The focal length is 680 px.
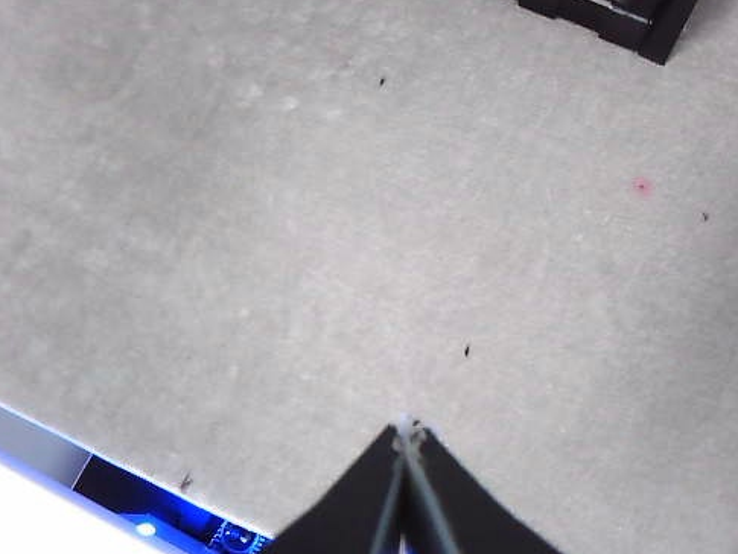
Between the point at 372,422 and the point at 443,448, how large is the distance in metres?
0.251

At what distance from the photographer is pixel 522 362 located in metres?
0.357

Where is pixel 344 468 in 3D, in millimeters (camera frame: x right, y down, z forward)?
(-13, 100, 355)

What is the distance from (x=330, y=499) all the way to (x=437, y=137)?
0.321 meters

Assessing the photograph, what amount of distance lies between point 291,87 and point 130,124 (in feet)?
0.316

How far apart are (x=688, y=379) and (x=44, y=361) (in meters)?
0.344

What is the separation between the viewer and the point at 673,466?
0.335 meters

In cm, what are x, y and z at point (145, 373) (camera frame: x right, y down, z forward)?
(-12.1, 5.3, 38.0)

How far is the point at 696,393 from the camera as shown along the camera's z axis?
1.123ft

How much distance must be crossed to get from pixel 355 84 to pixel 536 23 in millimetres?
111

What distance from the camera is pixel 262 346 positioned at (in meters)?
0.376

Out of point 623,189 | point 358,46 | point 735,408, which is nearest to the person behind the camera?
point 735,408

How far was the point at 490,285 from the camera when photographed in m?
0.369

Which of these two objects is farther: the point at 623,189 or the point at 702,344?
the point at 623,189

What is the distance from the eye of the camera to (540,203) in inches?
14.85

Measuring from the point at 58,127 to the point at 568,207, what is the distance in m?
0.298

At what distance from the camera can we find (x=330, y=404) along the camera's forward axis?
36.4cm

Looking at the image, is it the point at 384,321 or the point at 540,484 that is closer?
the point at 540,484

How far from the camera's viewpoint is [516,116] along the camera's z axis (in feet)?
1.284

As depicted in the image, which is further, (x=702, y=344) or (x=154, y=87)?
(x=154, y=87)

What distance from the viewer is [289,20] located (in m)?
0.422

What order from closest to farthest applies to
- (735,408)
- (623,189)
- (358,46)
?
(735,408)
(623,189)
(358,46)

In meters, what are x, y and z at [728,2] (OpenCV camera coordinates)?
(0.207, -0.158, 0.392)
